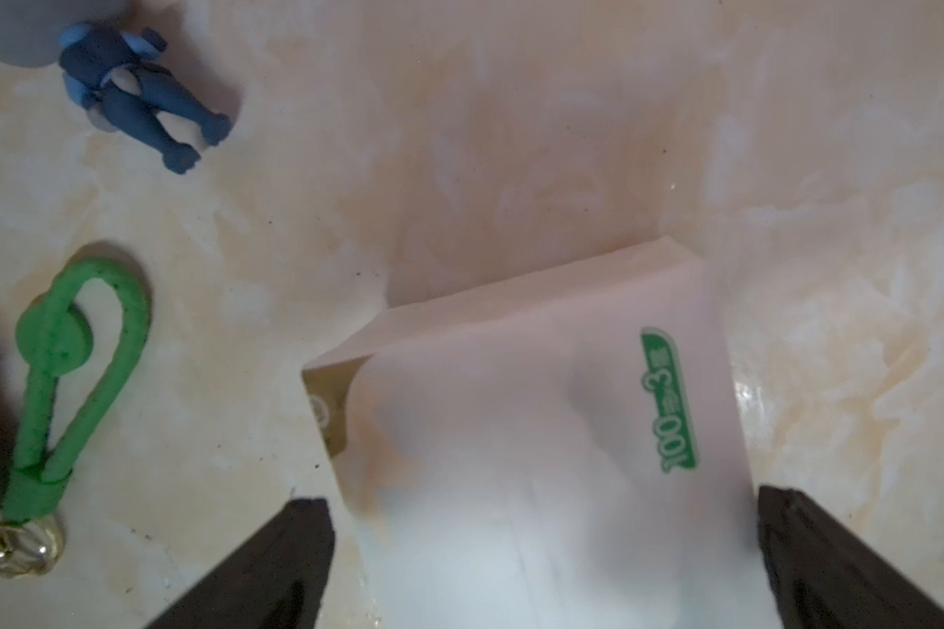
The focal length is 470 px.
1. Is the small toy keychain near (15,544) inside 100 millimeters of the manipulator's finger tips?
No.
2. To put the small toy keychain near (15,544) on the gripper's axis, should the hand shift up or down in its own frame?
Down.
